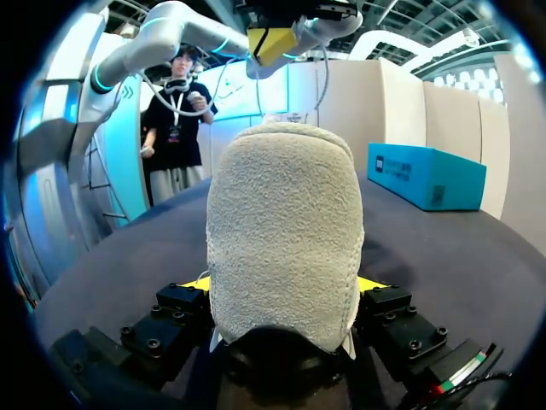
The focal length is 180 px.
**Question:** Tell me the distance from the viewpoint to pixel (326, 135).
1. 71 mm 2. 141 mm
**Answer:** 1

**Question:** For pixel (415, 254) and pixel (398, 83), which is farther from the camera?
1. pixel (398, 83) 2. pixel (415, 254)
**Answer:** 1

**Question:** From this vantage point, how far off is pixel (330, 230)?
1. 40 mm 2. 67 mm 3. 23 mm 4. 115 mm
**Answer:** 2

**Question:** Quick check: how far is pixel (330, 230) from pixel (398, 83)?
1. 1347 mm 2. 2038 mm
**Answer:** 2

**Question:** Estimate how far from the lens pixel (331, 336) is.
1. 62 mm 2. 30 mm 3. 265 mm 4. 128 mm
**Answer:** 1

